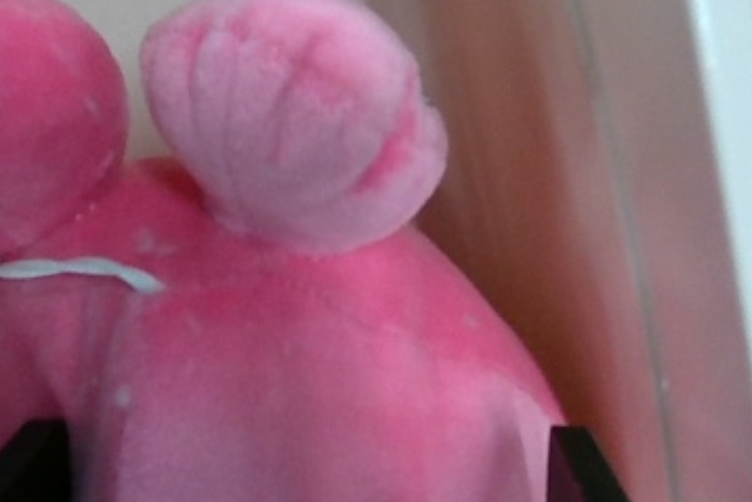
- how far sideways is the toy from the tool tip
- left by 0.1 cm
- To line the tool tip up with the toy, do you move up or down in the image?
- up
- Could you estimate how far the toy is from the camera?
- 15.0 cm
